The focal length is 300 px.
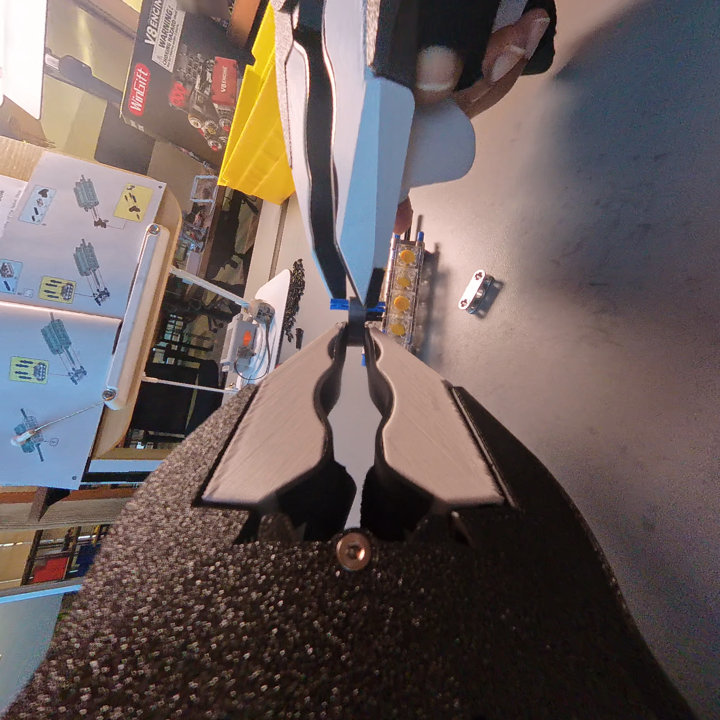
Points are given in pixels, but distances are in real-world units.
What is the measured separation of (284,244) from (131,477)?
1891 millimetres

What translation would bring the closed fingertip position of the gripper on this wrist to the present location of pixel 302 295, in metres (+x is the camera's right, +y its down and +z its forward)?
(-0.073, -0.068, 0.230)

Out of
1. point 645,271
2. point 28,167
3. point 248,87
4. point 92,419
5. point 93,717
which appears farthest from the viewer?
point 248,87

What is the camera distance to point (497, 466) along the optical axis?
72 mm

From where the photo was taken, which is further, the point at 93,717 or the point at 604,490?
the point at 604,490

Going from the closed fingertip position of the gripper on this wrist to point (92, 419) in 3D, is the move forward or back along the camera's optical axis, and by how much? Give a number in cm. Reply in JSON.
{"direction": "forward", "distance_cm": 16.0}

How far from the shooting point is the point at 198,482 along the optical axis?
0.067 m

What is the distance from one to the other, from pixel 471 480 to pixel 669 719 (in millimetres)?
38

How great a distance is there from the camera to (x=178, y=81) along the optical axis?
49.7cm

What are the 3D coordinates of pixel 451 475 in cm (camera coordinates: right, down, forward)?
(2.1, 2.7, 6.9)

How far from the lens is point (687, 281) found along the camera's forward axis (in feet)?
0.345

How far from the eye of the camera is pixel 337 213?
0.355 feet

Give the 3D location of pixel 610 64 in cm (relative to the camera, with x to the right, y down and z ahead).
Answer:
(11.7, -13.8, 14.1)

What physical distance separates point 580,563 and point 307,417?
0.215 ft

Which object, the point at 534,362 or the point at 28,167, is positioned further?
the point at 28,167

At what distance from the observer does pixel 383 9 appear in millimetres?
75

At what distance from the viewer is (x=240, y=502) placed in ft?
0.209

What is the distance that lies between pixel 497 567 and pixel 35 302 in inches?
17.91

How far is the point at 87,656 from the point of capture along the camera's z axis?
0.043 m

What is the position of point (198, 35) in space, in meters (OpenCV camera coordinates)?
(-0.262, -0.525, 0.489)

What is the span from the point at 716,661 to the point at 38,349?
484 mm

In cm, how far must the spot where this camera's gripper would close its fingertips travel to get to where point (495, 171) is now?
13.1

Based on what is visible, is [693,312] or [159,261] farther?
[159,261]

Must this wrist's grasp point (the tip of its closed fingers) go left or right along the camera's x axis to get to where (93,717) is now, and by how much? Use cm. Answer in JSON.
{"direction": "left", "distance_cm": 3.2}

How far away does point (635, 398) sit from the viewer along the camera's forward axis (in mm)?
110

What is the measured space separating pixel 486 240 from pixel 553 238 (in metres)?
0.038

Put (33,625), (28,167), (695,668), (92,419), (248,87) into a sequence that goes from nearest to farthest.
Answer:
(695,668), (92,419), (28,167), (248,87), (33,625)
